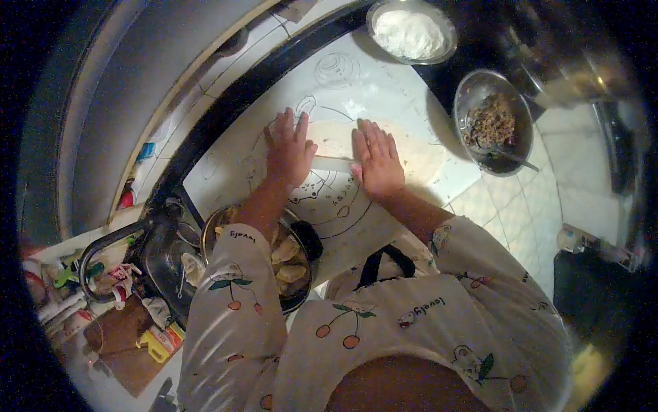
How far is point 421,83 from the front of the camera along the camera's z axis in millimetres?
388

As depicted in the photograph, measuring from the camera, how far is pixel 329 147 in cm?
43.0

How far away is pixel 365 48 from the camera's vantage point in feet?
1.259

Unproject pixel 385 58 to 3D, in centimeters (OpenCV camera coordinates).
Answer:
(10.9, -31.9, 38.5)

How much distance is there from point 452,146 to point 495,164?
12.7cm

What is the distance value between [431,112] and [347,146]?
8.06 inches

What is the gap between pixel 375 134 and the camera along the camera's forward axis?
383mm

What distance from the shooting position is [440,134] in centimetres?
40.3

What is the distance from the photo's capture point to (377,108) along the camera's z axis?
410 mm

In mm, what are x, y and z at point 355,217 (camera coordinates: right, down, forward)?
(39, 37, 457)

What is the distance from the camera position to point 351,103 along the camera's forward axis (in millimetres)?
411

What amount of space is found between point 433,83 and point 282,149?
1.208ft

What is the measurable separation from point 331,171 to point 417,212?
0.195m

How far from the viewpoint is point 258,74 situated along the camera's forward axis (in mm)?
371

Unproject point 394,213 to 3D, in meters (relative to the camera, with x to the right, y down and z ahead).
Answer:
(0.111, 0.026, 0.397)

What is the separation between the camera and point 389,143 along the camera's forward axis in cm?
38.3

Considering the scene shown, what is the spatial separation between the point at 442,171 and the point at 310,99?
32.7 cm
